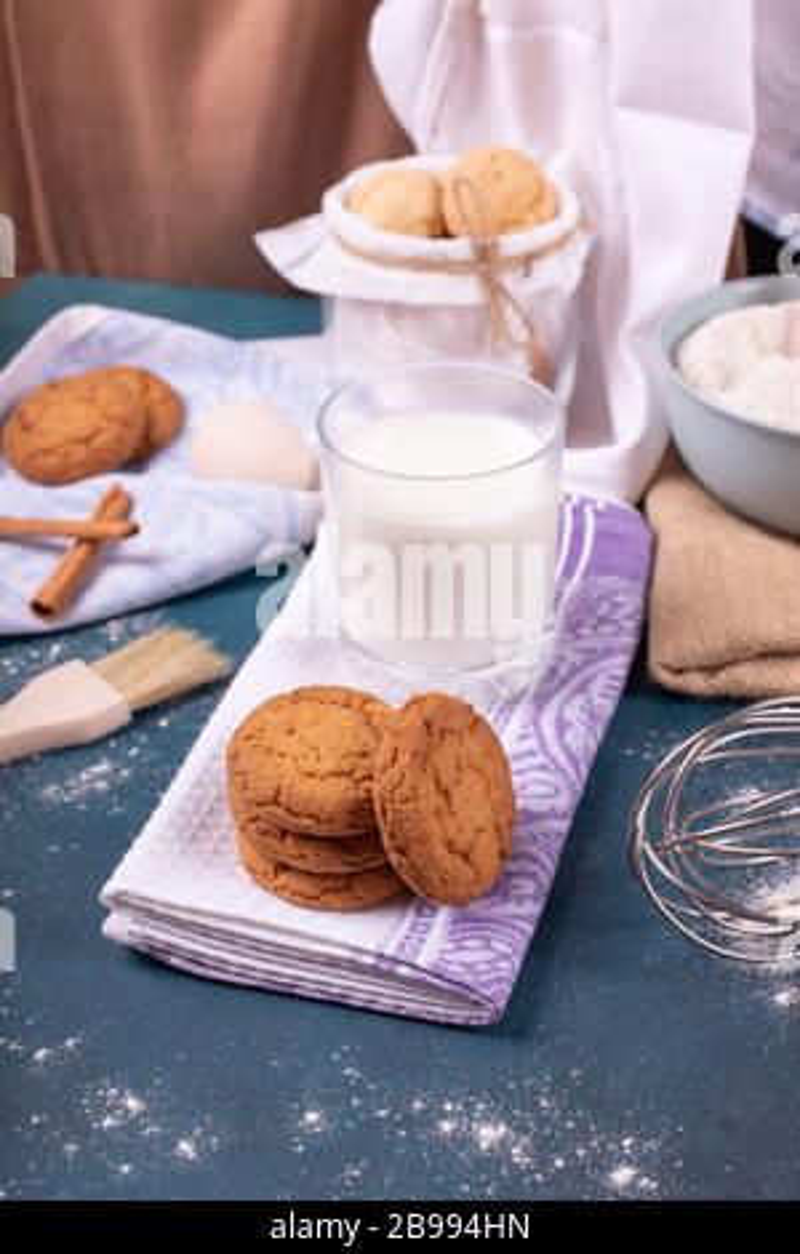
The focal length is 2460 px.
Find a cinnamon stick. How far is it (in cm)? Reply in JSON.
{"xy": [78, 558], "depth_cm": 87.9}
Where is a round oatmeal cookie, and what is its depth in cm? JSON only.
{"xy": [444, 799], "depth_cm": 71.6}
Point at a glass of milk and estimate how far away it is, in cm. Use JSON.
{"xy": [444, 518], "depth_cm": 78.4}
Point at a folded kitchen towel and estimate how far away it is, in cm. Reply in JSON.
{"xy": [412, 932], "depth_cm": 72.4}
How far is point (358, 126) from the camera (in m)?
1.057
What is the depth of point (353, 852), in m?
0.725
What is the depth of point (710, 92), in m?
0.910
